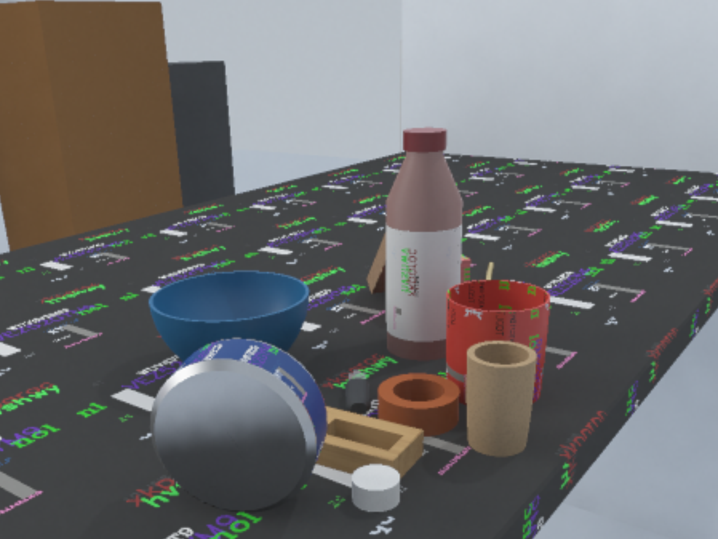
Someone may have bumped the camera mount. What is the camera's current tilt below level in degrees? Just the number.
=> 17
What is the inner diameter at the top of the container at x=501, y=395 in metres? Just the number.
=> 0.030
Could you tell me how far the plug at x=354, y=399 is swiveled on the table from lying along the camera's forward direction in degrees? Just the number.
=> 1
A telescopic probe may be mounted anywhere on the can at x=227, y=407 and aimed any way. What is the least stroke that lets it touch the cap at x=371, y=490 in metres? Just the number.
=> 0.020
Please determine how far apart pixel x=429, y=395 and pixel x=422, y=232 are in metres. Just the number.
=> 0.116
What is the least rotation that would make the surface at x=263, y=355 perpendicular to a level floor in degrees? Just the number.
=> 70
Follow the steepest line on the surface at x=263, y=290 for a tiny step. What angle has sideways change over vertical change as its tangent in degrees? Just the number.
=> 14
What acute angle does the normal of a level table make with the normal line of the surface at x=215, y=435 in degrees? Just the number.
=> 90
